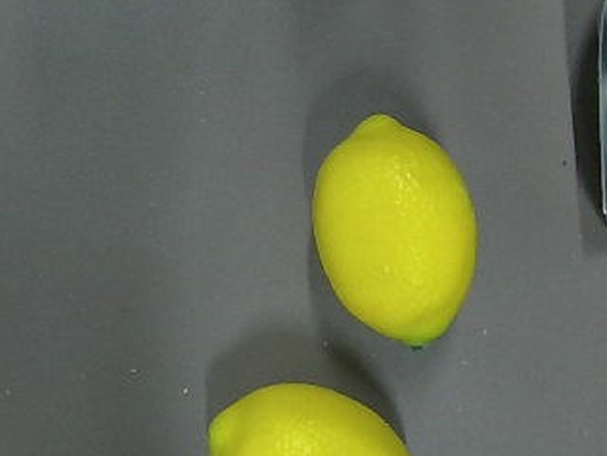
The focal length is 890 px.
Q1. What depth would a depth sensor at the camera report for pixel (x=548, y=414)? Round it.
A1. 40 centimeters

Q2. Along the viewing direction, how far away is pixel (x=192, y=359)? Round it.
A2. 39 centimeters

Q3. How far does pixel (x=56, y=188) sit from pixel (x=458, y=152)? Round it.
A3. 18 centimeters

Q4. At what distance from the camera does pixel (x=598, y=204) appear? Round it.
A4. 41 centimeters

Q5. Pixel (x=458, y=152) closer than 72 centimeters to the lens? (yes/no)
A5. Yes

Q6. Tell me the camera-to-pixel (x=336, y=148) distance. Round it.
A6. 36 centimeters

